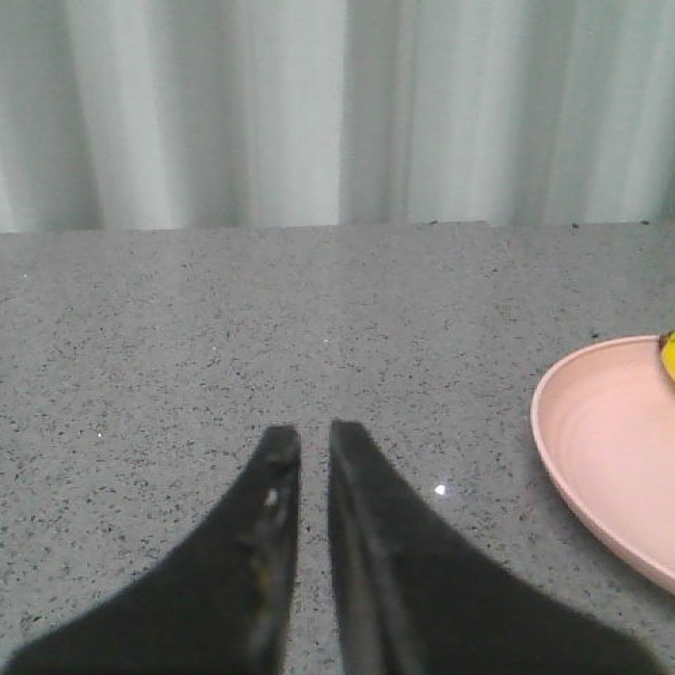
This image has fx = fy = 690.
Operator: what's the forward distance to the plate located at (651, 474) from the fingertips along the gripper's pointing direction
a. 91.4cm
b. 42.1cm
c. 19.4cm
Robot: c. 19.4cm
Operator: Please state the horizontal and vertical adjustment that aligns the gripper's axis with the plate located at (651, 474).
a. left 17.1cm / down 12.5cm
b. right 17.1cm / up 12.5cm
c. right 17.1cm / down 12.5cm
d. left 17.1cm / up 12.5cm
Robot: c. right 17.1cm / down 12.5cm
